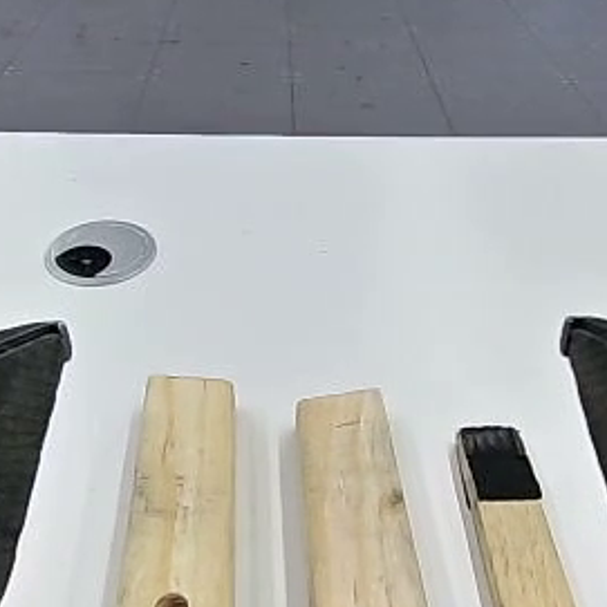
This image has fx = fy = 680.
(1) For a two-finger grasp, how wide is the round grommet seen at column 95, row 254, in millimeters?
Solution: 58 millimeters
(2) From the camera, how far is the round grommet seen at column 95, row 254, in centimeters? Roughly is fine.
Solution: 37 centimeters
